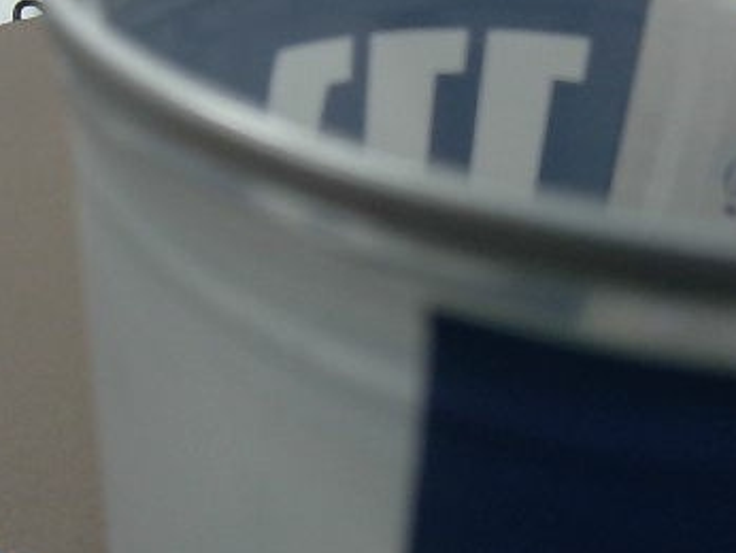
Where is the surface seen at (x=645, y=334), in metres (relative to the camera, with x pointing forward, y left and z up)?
(0.094, -0.026, -0.005)

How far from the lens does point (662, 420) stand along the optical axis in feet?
0.314

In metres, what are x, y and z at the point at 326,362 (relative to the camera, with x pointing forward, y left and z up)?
(0.105, 0.004, -0.009)

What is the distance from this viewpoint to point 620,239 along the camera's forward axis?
93 mm

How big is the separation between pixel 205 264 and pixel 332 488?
29mm

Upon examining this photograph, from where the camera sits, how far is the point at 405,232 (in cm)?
9.5

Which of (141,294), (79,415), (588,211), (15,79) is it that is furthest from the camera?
(15,79)

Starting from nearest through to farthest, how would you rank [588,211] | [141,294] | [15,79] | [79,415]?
[588,211]
[141,294]
[79,415]
[15,79]

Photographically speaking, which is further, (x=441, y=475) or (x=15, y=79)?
(x=15, y=79)

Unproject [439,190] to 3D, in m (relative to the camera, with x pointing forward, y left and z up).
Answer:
(0.094, -0.007, 0.008)

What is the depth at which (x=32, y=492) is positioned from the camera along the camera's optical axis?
0.297m

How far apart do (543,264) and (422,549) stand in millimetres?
35

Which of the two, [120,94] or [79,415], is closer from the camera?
[120,94]

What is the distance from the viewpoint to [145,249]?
0.110 meters

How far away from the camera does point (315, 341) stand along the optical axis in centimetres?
10.4

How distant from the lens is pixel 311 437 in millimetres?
110

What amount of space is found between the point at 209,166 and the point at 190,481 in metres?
0.045

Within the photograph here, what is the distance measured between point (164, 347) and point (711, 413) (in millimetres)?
60

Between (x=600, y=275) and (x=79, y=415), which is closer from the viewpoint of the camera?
(x=600, y=275)

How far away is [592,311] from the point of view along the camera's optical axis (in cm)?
9.5

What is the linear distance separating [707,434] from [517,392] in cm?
1.8

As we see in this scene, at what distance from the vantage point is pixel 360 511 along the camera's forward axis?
0.111 metres
